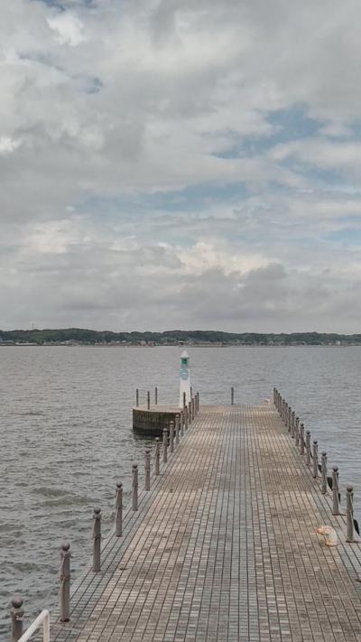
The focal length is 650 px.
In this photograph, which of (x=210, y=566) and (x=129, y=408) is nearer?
(x=210, y=566)

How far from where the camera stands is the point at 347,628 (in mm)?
7711

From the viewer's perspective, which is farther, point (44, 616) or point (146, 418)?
point (146, 418)

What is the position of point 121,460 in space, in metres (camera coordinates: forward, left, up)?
(26.64, 2.44, -5.74)

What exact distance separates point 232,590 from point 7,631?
4.04 meters

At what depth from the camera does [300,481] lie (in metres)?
15.7

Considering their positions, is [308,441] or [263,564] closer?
[263,564]

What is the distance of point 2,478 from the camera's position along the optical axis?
2295 centimetres

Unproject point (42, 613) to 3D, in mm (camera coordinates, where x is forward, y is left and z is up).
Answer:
(6371, 1359, -2887)

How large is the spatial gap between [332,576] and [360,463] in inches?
691

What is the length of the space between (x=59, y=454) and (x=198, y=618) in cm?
2092

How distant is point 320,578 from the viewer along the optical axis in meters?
9.27

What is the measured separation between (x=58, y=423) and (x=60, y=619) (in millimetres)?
31655

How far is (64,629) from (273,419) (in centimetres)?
2145

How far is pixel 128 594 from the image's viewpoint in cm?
875

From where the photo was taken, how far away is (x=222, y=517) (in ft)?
40.8

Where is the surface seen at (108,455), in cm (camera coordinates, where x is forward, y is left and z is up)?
(2778, 309, -579)

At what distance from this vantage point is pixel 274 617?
8039 mm

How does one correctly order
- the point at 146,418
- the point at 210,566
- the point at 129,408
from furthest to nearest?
the point at 129,408 → the point at 146,418 → the point at 210,566

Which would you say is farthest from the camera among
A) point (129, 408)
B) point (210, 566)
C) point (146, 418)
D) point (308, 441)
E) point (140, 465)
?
point (129, 408)

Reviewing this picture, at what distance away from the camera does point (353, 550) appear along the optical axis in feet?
34.5

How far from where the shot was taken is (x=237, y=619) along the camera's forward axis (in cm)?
797

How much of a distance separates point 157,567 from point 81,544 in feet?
19.3
